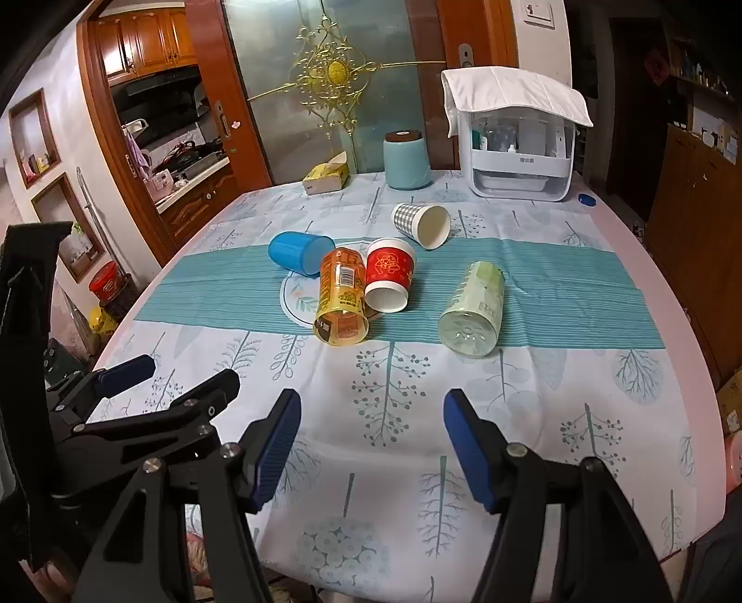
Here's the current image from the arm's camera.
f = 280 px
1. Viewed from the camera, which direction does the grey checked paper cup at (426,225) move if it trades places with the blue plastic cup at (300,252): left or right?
Left.
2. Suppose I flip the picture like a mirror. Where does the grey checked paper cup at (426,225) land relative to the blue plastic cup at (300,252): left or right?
Left.
